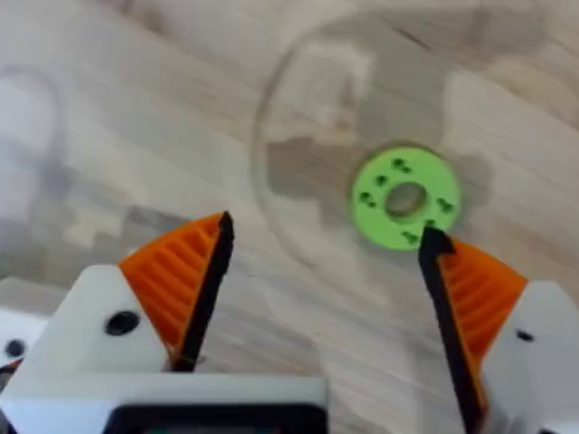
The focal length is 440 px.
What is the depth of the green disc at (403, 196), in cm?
35.5
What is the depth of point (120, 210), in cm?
40.3
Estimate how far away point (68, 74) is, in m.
0.367
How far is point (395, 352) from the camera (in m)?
0.434
